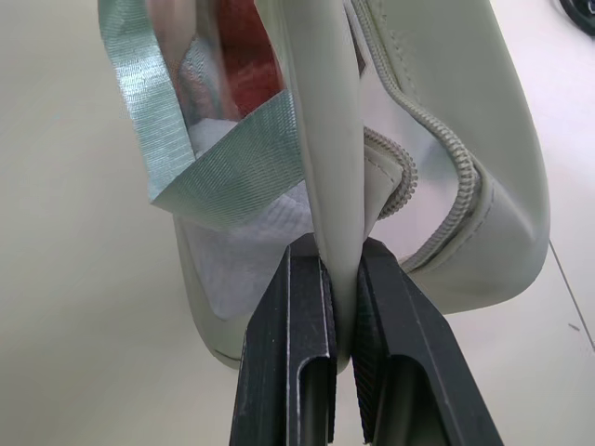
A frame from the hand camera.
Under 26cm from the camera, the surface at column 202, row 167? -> Yep
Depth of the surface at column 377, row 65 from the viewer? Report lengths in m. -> Its depth is about 0.102m.
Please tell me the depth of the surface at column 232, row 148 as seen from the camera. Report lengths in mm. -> It's 100mm away.
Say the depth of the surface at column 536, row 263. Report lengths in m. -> I'd estimate 0.099m.
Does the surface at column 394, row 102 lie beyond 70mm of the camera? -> Yep
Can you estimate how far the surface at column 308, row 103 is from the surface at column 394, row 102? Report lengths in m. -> roughly 0.048m
